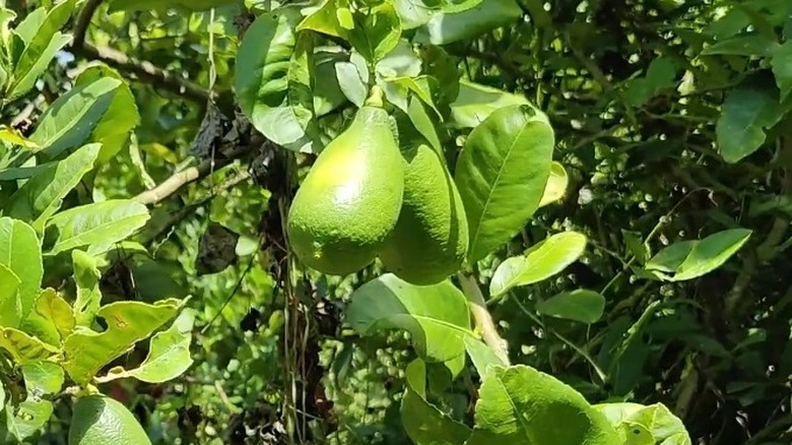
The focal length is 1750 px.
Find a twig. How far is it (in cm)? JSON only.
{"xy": [145, 71], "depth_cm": 147.1}
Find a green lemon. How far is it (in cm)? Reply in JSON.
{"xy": [349, 195], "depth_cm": 86.8}
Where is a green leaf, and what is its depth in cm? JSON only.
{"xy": [504, 176], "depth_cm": 100.3}
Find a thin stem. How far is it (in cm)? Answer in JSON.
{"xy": [483, 317], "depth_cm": 103.2}
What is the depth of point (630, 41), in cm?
160.9
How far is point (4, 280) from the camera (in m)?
0.89
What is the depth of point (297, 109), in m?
1.00
